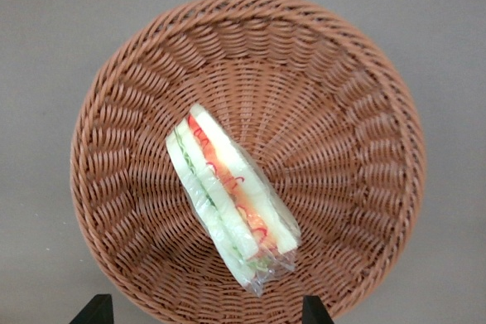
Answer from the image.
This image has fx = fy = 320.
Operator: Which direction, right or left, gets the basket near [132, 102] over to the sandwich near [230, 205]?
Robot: right
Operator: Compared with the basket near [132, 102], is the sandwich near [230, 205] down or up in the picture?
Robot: down
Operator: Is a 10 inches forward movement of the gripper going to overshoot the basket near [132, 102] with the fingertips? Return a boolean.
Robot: true
